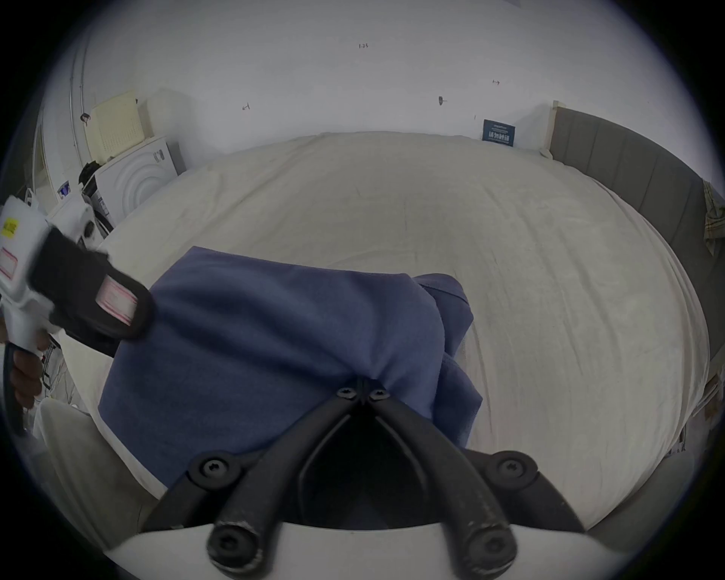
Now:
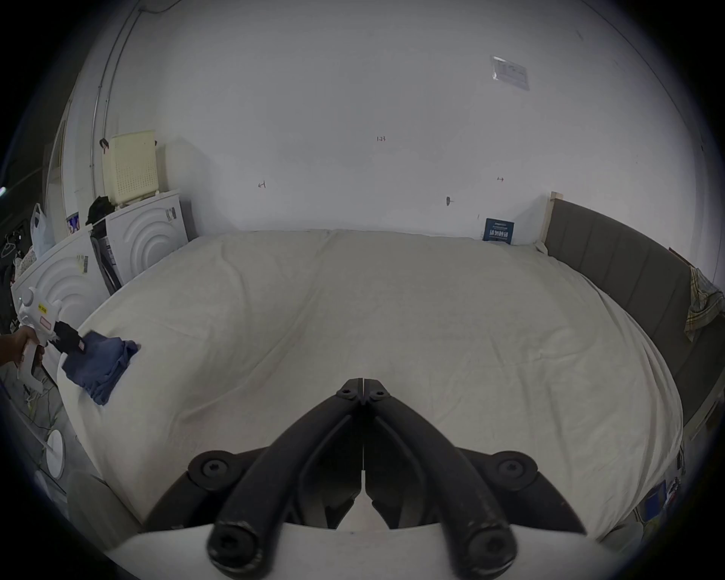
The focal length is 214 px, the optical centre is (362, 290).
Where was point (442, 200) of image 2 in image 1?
[434, 100]
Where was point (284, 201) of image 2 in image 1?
[269, 117]
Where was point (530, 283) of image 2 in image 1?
[530, 166]
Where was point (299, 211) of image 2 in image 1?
[285, 124]
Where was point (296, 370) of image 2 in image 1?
[254, 210]
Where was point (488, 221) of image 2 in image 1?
[487, 122]
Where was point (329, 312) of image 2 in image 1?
[300, 171]
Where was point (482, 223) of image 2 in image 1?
[480, 124]
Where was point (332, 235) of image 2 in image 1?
[318, 137]
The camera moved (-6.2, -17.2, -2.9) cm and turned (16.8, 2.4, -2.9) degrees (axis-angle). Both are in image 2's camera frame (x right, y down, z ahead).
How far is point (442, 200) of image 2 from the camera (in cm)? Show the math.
Same point in image 1: (434, 100)
Lens distortion: too large to triangulate
Depth by eye ≈ 95.2 cm
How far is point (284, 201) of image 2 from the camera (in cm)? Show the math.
Same point in image 1: (269, 117)
Lens distortion: too large to triangulate
Depth by eye ≈ 104.3 cm
